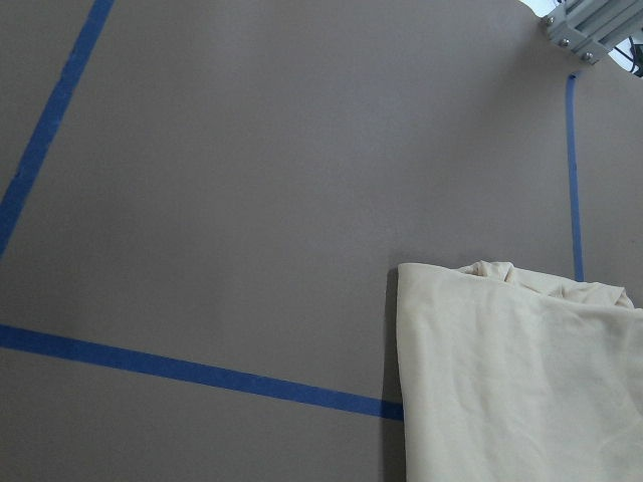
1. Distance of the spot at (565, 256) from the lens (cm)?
38.8
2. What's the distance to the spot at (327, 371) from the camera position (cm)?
27.5
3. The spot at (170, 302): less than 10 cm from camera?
No.
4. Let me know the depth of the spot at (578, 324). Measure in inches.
14.1
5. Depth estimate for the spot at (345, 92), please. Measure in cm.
34.1
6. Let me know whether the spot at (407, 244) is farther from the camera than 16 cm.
Yes.
